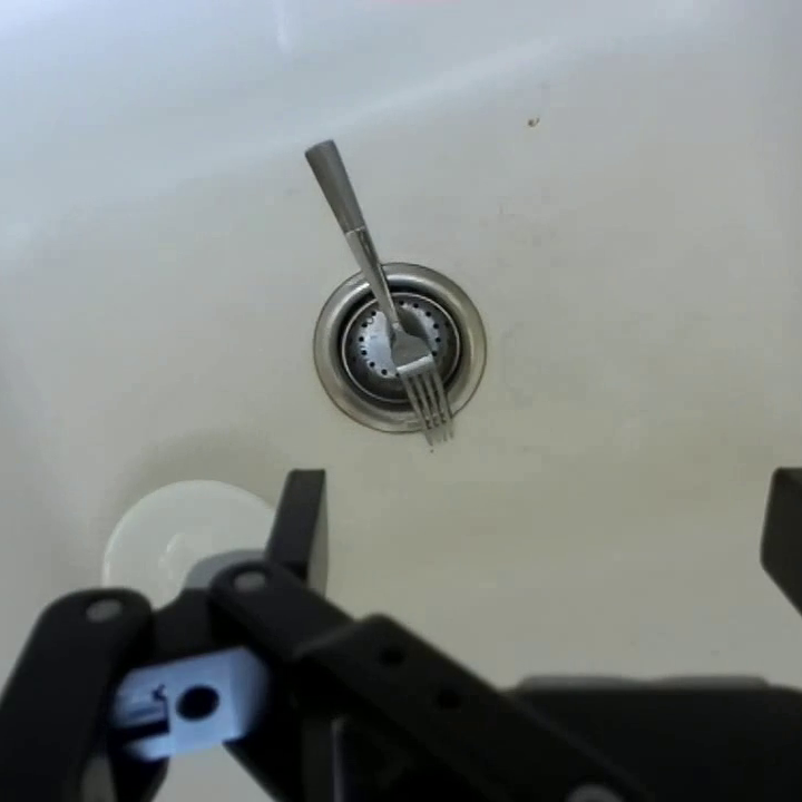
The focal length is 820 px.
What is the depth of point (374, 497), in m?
0.559
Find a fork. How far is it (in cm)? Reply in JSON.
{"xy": [412, 354], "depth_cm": 54.0}
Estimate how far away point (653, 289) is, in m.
0.508
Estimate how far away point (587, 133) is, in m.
0.490
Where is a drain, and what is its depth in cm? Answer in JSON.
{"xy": [437, 310], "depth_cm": 53.1}
